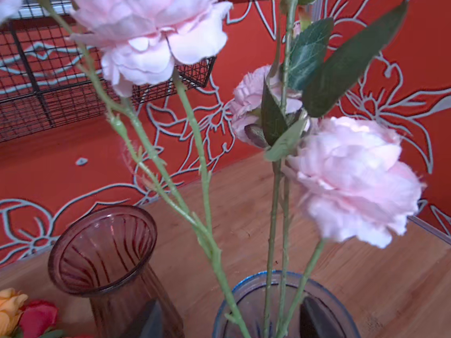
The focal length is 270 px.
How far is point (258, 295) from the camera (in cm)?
21.9
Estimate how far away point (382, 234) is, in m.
0.122
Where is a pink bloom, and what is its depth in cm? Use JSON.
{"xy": [151, 12], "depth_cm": 11.0}
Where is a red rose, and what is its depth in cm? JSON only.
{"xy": [40, 311], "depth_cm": 36.8}
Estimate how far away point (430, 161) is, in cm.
56.2
